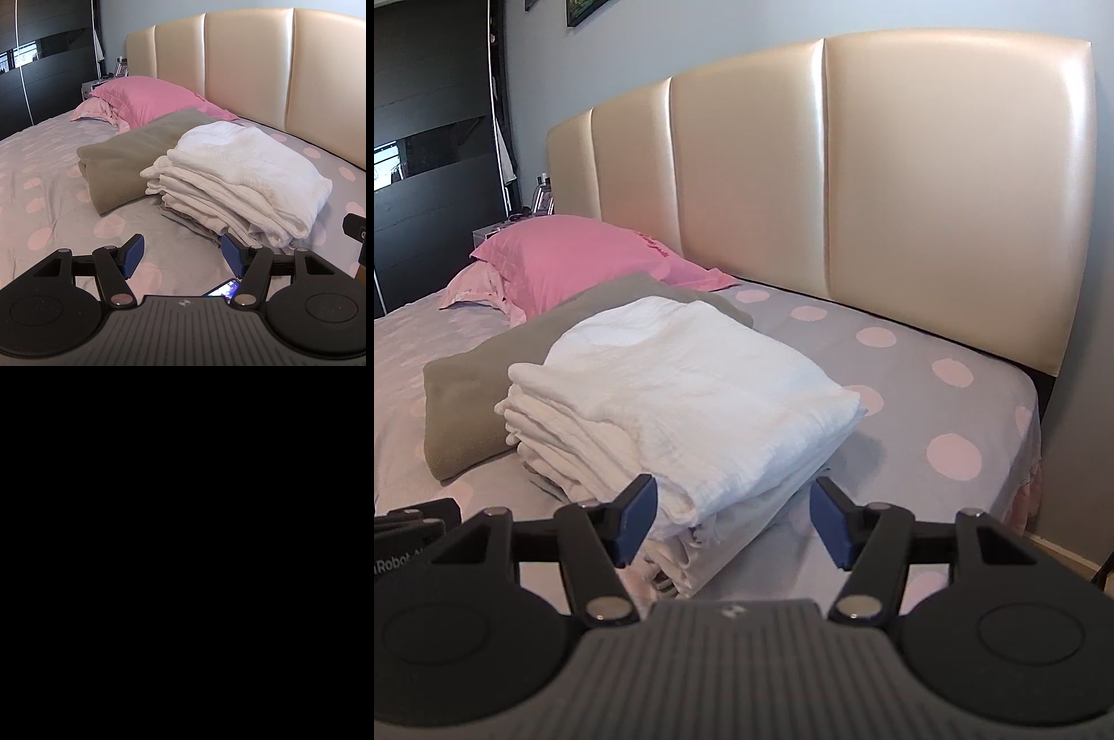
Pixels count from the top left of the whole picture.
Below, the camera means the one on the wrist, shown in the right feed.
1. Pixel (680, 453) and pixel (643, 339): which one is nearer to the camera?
Pixel (680, 453) is the nearer one.
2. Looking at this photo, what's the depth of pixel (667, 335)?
45.6 cm or so.
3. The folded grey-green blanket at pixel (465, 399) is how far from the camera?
About 49.2 cm.
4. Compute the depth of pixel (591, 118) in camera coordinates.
Pixel (591, 118) sits about 117.8 cm away.
